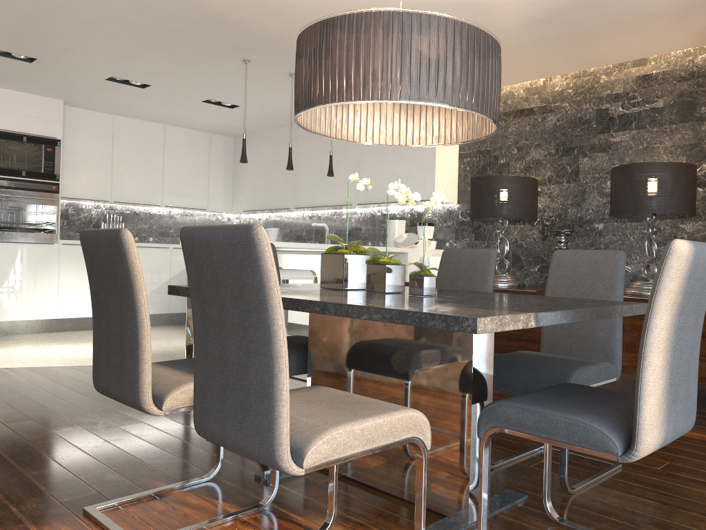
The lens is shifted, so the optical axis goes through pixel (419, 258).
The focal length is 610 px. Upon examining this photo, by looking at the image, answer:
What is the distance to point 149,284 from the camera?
7244mm

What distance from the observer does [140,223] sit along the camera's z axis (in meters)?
7.73

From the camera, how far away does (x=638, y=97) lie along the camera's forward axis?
16.0 ft

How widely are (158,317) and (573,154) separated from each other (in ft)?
17.2

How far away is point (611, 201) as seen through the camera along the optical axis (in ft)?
14.7

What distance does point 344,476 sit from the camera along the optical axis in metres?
2.48

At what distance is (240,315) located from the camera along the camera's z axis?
1412 mm

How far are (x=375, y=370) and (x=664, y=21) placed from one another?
313cm

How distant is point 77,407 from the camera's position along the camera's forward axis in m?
3.45

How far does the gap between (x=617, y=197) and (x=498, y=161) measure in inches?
64.4

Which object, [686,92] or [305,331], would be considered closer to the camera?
[686,92]

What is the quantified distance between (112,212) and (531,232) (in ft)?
17.0

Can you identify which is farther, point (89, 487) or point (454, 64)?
point (89, 487)

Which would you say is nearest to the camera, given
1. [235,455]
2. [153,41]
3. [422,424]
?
[422,424]

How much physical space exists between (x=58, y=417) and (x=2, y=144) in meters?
4.19

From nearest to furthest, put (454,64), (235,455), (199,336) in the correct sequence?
1. (199,336)
2. (454,64)
3. (235,455)

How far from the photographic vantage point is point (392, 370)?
228 centimetres

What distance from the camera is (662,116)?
475 cm

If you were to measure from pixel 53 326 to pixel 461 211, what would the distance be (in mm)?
4548

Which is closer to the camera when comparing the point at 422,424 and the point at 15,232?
the point at 422,424

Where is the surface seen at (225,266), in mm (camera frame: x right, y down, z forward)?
(-452, 16, 1413)

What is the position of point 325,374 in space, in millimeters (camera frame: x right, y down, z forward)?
(-395, 484, 2544)

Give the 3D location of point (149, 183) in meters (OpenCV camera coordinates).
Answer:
(-3.32, -0.92, 7.48)
